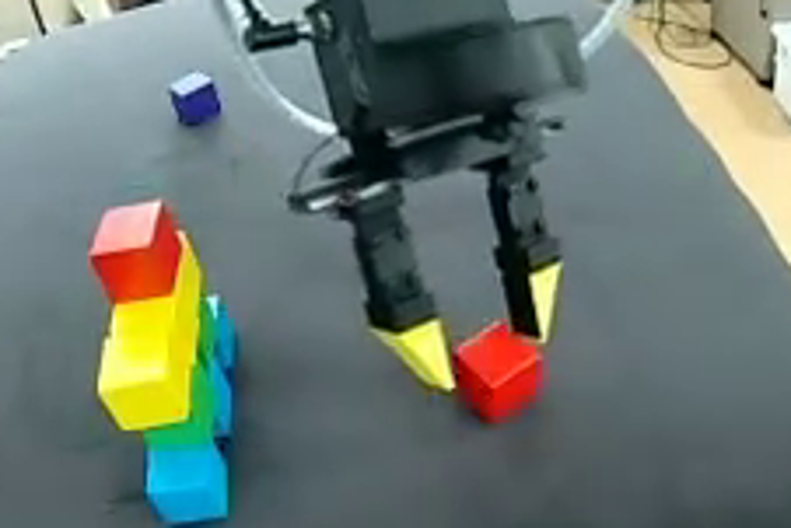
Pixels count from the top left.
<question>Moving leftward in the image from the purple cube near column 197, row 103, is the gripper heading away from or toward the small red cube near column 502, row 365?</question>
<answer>Away from.</answer>
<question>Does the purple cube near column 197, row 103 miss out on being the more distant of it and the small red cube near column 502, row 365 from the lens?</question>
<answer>No.</answer>
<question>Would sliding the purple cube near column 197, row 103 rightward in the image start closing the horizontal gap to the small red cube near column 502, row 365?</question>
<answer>Yes.</answer>
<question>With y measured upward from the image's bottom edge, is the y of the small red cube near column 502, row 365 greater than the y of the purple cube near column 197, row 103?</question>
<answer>No.</answer>
